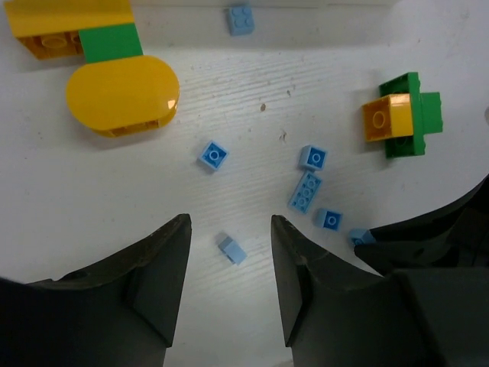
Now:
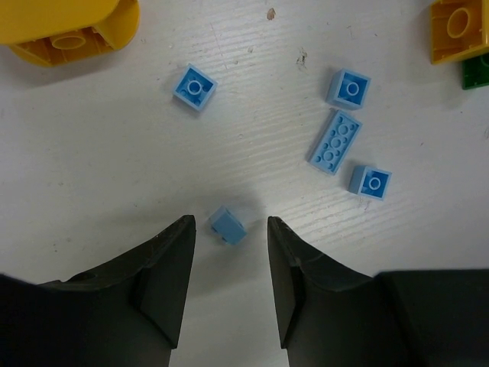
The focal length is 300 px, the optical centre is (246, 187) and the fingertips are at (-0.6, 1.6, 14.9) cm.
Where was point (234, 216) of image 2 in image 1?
[237, 242]
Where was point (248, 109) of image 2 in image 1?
[247, 169]
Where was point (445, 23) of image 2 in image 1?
[371, 118]
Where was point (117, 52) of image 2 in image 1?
[160, 129]
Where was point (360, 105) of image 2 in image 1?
[321, 168]
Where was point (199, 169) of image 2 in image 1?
[213, 210]
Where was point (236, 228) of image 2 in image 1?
[241, 251]
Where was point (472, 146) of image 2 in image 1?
[394, 195]
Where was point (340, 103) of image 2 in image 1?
[308, 167]
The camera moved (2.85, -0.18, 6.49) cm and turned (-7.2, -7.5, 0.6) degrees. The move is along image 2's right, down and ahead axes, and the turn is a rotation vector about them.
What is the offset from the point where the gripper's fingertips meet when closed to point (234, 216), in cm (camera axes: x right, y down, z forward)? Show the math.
Match in image 1: (237, 242)
Lens distortion: small
With the camera's turn undone = (237, 242) rotated by (7.2, 7.5, -0.6) degrees = (277, 204)
Disparity in x = 277 − 234 = 43 px
Pixels from centre = 277 − 246 = 31 px
Depth = (focal length × move right − pixels from centre × move ahead) ÷ disparity = (300 × 2.85 − 31 × 6.49) ÷ 43 = (855 − 201.19) ÷ 43 = 653.81 ÷ 43 = 15.2 cm
Right of the camera = (x − centre x) × depth ÷ focal length = (234 − 246) × 15.2 ÷ 300 = -0.6 cm
Down from the camera = (y − centre y) × depth ÷ focal length = (216 − 187) × 15.2 ÷ 300 = 1.5 cm
Offset = (right, down, depth) − fingertips = (-0.6, 1.5, 15.2) − (-0.6, 1.6, 14.9) = (0.0, -0.1, 0.3) cm
Would closing now pinch that exact spot? yes
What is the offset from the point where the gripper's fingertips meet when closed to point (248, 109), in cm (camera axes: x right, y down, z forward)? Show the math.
Match in image 1: (247, 169)
Lens distortion: small
With the camera's turn undone = (247, 169) rotated by (7.2, 7.5, -0.6) degrees = (286, 130)
Disparity in x = 286 − 248 = 38 px
Pixels from centre = 286 − 246 = 40 px
Depth = (focal length × move right − pixels from centre × move ahead) ÷ disparity = (300 × 2.85 − 40 × 6.49) ÷ 38 = (855 − 259.6) ÷ 38 = 595.4 ÷ 38 = 15.7 cm
Right of the camera = (x − centre x) × depth ÷ focal length = (248 − 246) × 15.7 ÷ 300 = 0.1 cm
Down from the camera = (y − centre y) × depth ÷ focal length = (109 − 187) × 15.7 ÷ 300 = -4.1 cm
Offset = (right, down, depth) − fingertips = (0.1, -4.1, 15.7) − (-0.6, 1.6, 14.9) = (0.7, -5.7, 0.8) cm
Would closing now pinch that exact spot? no
